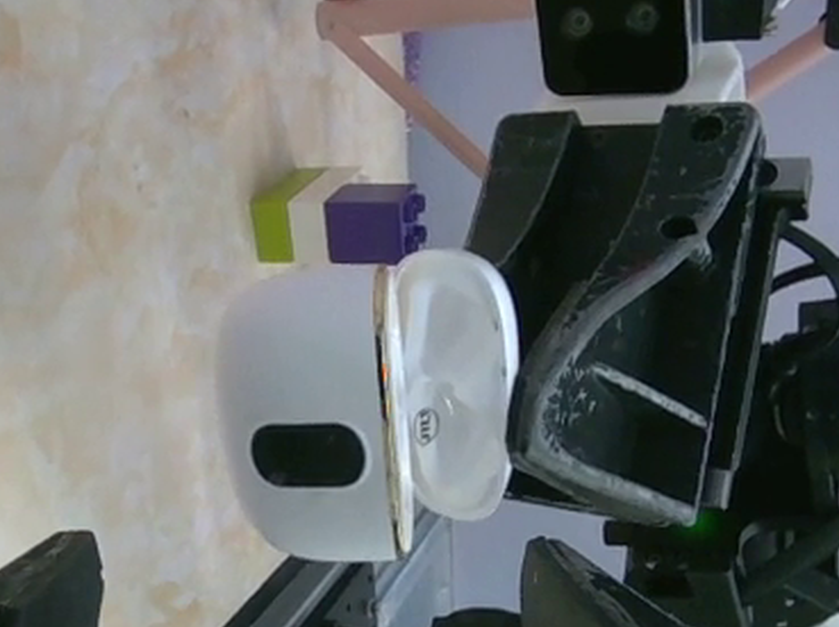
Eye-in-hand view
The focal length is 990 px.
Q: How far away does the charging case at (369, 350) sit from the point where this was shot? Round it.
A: 15 centimeters.
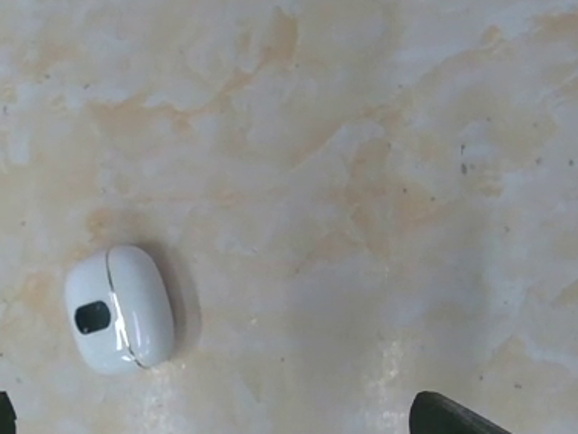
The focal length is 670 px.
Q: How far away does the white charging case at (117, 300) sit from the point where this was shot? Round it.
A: 27 centimeters.
